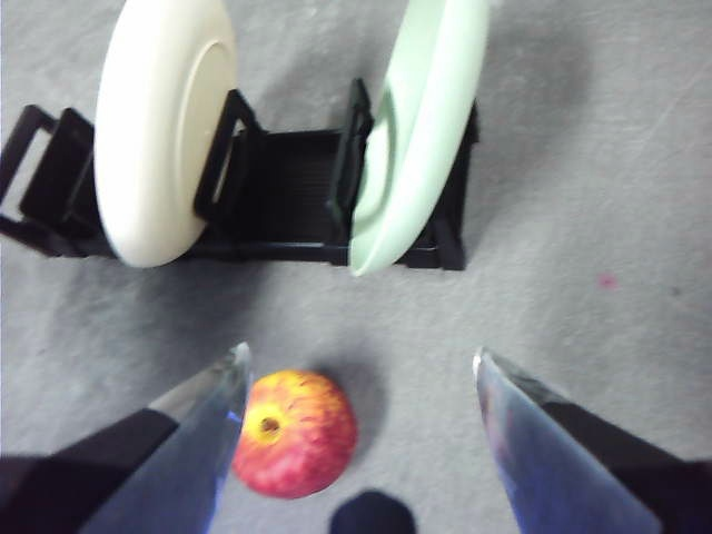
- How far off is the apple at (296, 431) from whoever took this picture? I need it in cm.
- About 27.2 cm
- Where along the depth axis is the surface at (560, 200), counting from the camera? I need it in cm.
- About 34.2 cm
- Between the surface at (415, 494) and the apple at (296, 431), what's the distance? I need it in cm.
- About 8.7 cm
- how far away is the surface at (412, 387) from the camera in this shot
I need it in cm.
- About 32.5 cm
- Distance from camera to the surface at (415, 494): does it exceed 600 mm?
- No
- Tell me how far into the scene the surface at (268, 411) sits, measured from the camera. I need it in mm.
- About 280 mm
